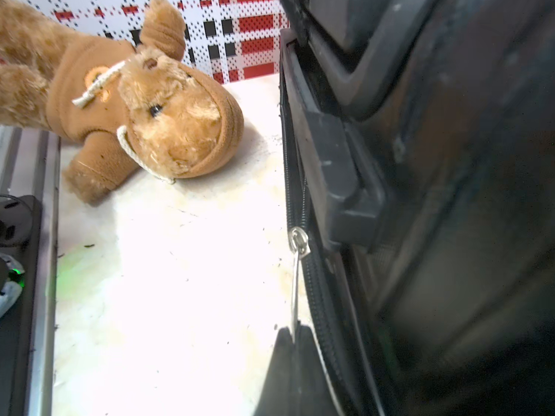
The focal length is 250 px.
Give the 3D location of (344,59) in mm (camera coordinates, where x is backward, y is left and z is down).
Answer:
(-66, -18, -37)

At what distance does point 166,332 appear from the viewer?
188mm

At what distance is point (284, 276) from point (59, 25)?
0.363 m

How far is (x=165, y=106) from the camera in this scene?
0.763 ft

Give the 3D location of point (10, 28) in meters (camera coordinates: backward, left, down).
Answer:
(-0.274, 0.277, -0.174)

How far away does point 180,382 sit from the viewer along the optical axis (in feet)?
0.551

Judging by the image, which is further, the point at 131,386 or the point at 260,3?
the point at 260,3

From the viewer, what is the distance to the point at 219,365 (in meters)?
0.174

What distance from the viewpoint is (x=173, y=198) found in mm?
274

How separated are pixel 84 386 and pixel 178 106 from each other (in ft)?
0.684

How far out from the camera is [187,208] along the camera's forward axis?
0.264 m

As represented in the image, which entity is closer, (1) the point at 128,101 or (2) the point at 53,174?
(1) the point at 128,101

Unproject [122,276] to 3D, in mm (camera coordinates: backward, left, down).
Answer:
(-218, 130, 54)

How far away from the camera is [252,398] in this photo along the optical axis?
16.2 centimetres

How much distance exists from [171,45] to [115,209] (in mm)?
192

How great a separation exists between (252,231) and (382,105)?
0.201 meters

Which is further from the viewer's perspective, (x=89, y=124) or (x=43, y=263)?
(x=89, y=124)

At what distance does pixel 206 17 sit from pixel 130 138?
12.14 inches

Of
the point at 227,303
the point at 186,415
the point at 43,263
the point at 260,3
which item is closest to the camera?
the point at 186,415

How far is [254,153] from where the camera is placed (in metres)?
0.324

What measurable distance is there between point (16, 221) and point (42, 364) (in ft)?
0.439

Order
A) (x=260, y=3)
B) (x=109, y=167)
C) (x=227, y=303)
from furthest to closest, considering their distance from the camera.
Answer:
(x=260, y=3) → (x=109, y=167) → (x=227, y=303)

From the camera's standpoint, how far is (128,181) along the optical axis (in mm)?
290
